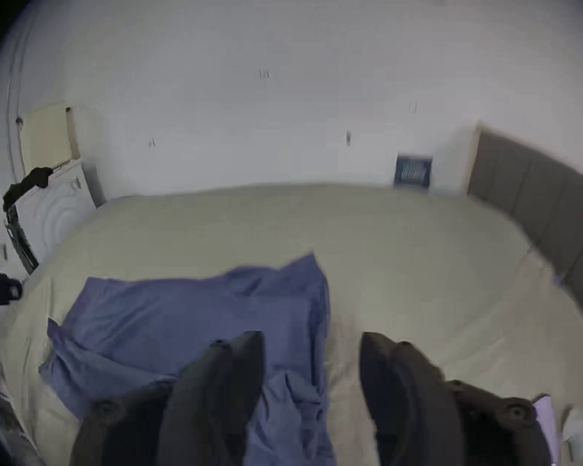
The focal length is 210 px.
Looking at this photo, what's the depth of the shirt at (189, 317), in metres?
About 0.334 metres
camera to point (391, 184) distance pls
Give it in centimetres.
About 86.7 centimetres
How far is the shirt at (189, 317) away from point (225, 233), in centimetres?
About 30.8 centimetres
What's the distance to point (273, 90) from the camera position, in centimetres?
About 73.9 centimetres
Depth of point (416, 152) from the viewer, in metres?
About 0.774 metres
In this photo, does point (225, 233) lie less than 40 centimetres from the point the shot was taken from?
No
